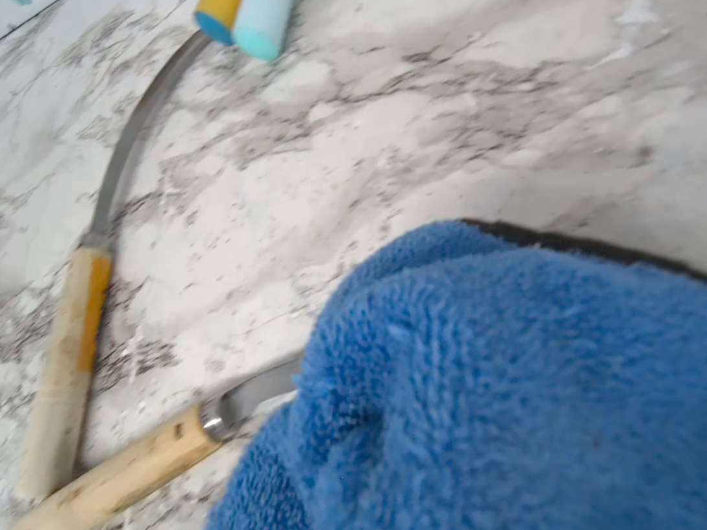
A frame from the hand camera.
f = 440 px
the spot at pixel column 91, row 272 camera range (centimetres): 24.9
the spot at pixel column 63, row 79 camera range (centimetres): 37.8
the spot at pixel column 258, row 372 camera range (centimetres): 19.0
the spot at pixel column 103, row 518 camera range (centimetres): 18.6
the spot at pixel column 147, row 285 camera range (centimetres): 24.6
